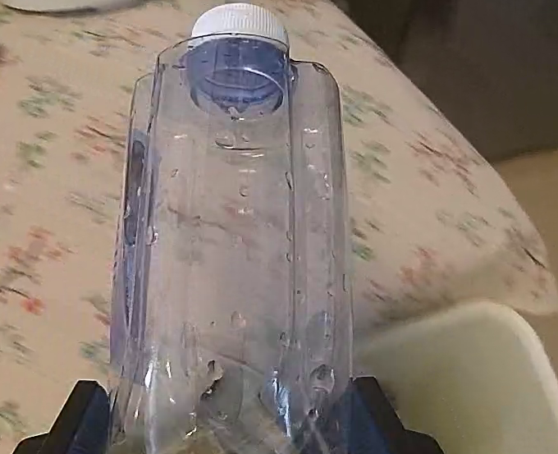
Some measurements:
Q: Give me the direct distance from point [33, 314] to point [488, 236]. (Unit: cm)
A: 26.4 cm
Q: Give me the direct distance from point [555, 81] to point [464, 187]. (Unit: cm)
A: 41.7 cm
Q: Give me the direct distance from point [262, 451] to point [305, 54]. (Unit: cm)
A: 32.9 cm
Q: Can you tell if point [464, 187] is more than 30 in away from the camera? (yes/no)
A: No
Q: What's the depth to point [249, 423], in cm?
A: 9.7 cm
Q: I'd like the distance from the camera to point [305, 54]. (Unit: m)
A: 0.371 m
